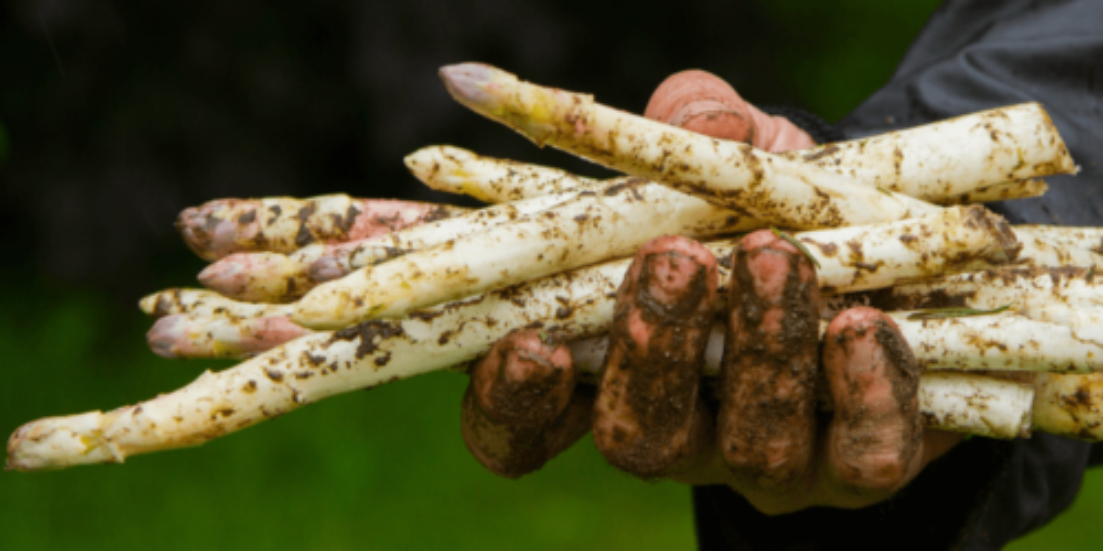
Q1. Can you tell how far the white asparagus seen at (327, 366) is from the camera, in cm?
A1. 16.6

